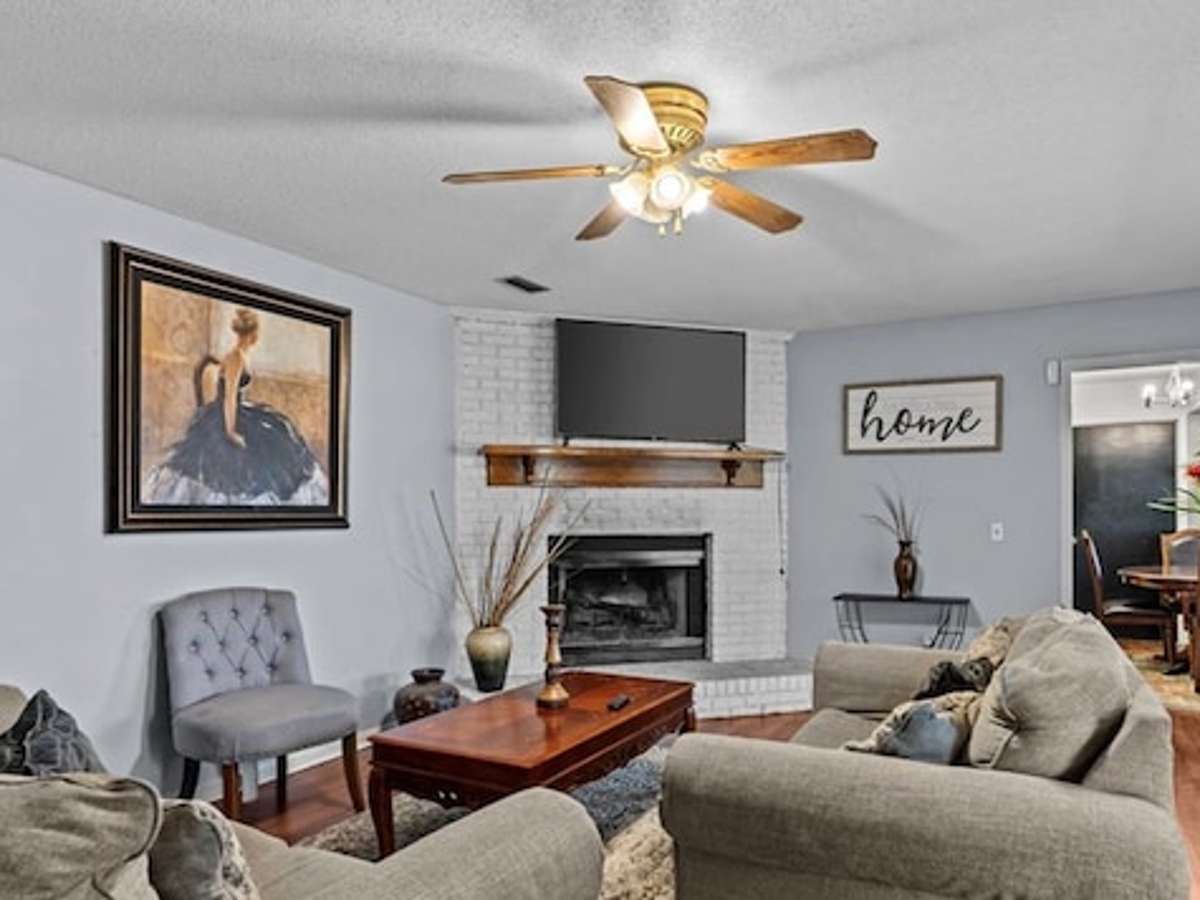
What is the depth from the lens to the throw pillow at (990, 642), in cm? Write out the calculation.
Opposite edges: (1016, 617), (992, 667)
Physical span across the line of sight ≈ 17.2 cm
Span in pixels = √((1016 − 992)² + (667 − 617)²) = 55 px
Focal length ≈ 820 px
Distance from the camera = focal length × physical span / span in pixels = 820 × 17.2 / 55 = 256.4 cm
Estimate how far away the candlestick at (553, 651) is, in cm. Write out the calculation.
Opposite edges: (557, 603), (552, 708)
Physical span across the line of sight ≈ 38.5 cm
Span in pixels = √((557 − 552)² + (708 − 603)²) = 105 px
Distance from the camera = focal length × physical span / span in pixels = 820 × 38.5 / 105 = 300.7 cm
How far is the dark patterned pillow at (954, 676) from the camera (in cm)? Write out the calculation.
Opposite edges: (913, 698), (995, 665)
Physical span across the line of sight ≈ 25.2 cm
Span in pixels = √((995 − 913)² + (698 − 665)²) = 88 px
Distance from the camera = focal length × physical span / span in pixels = 820 × 25.2 / 88 = 234.8 cm
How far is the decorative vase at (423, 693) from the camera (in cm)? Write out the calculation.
Opposite edges: (382, 721), (462, 694)
Physical span across the line of sight ≈ 38.4 cm
Span in pixels = √((462 − 382)² + (721 − 694)²) = 84 px
Distance from the camera = focal length × physical span / span in pixels = 820 × 38.4 / 84 = 374.9 cm
